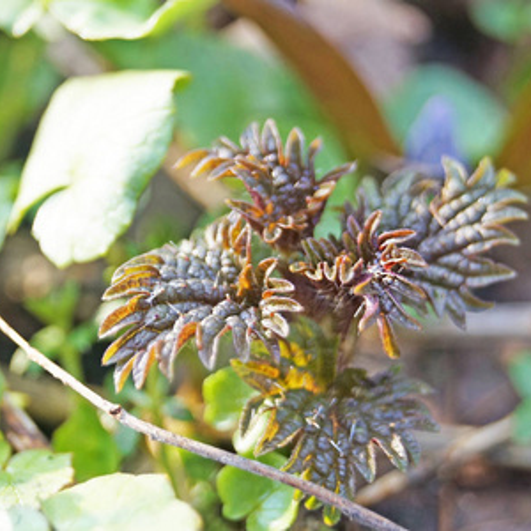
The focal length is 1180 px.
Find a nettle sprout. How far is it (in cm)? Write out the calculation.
Location: (315, 294)
Edge pixels: (103, 358), (524, 216)
Apparent span = sqrt((524 - 103)**2 + (358 - 216)**2) = 444 px
Real span ~ 5.8 cm
Depth = focal length * real span / apparent span = 1180 * 5.8 / 444 = 15.4 cm
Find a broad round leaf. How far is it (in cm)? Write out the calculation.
Location: (96, 160)
Edge pixels: (45, 253), (144, 71)
Apparent span = sqrt((144 - 45)**2 + (253 - 71)**2) = 207 px
Real span ~ 3.0 cm
Depth = focal length * real span / apparent span = 1180 * 3.0 / 207 = 17.1 cm
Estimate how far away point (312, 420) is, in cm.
14.9
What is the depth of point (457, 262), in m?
0.158
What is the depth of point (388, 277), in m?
0.147
